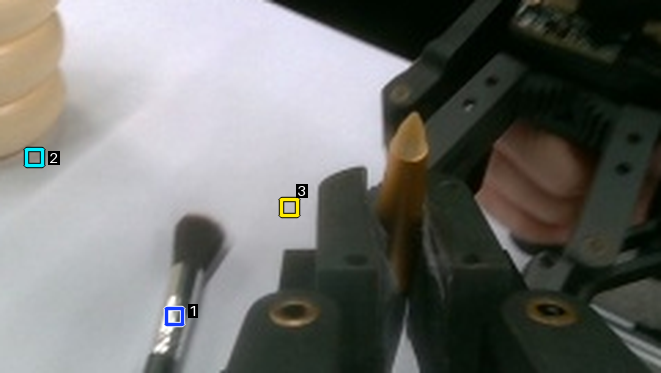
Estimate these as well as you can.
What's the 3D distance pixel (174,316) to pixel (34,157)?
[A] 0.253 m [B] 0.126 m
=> B
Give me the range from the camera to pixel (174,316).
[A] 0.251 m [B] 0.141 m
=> A
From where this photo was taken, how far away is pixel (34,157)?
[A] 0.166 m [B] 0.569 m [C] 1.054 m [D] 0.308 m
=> D
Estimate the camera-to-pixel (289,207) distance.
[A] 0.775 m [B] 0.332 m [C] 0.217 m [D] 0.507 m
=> B
